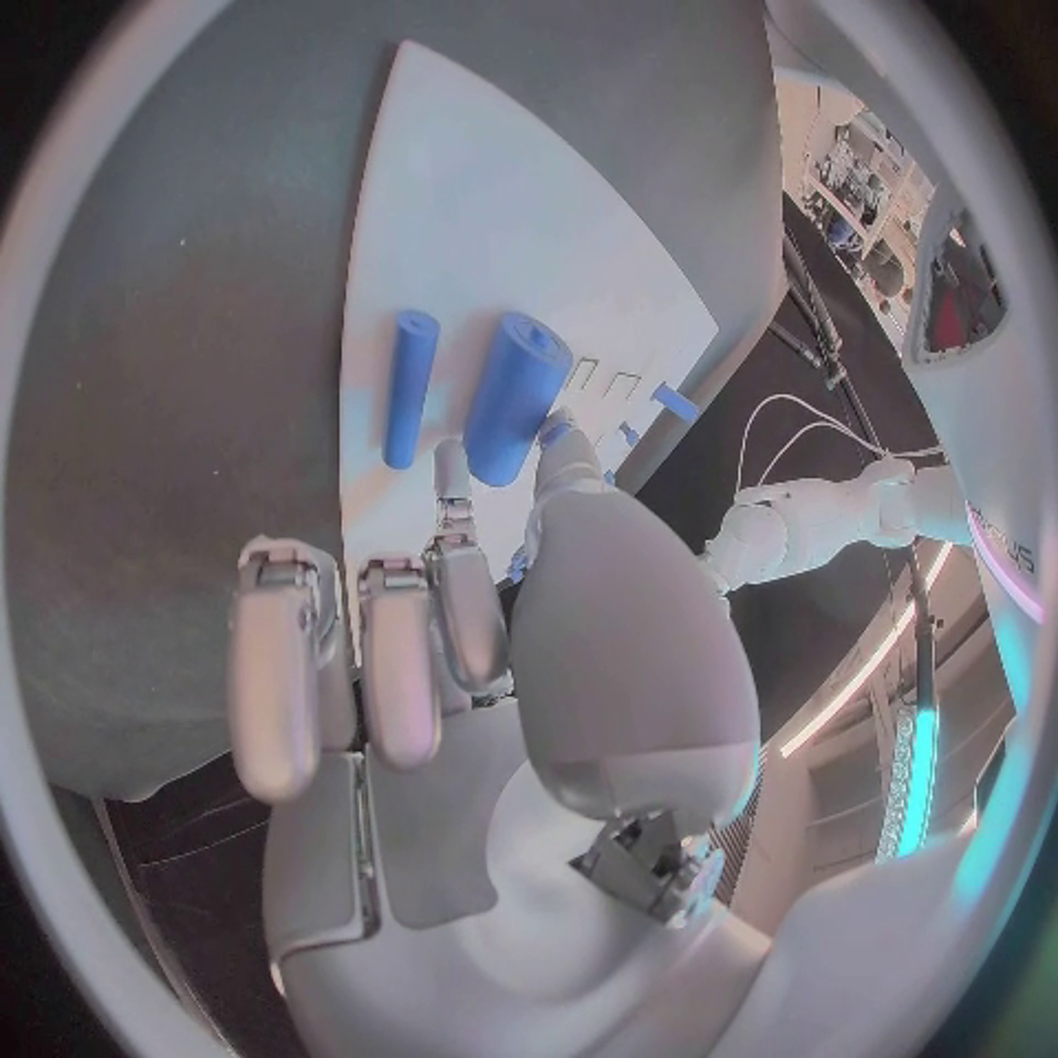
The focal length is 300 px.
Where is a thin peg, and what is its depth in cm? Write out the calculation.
Position in the image: (411, 386)
Opposite edges: (399, 468), (420, 311)
Apparent span = √((420 - 399)² + (468 - 311)²) = 158 px
Real span ≈ 5.0 cm
Distance = focal length · real span / apparent span = 300 · 5.0 / 158 = 9.5 cm
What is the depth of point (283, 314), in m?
0.06
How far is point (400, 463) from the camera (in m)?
0.11
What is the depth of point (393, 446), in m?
0.11
